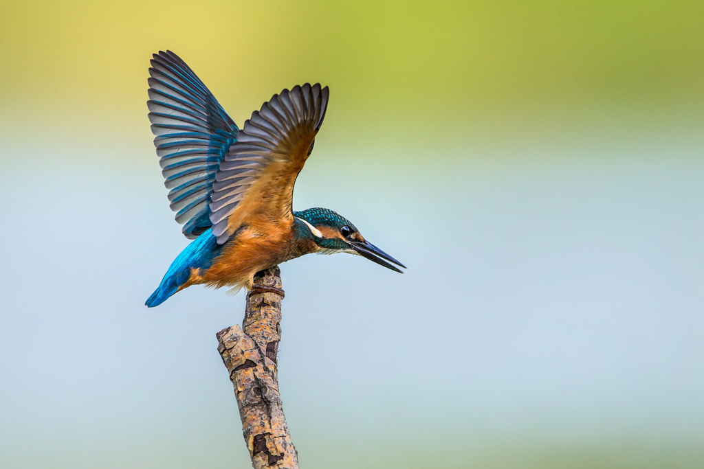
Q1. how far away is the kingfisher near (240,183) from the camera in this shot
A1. about 41.6 centimetres

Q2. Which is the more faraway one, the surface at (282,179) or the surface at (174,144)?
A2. the surface at (174,144)

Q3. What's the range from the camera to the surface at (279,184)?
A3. about 41.9 centimetres

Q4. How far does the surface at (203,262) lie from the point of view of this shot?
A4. about 44.6 centimetres

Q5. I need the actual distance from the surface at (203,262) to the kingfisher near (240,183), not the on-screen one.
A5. about 6.2 centimetres

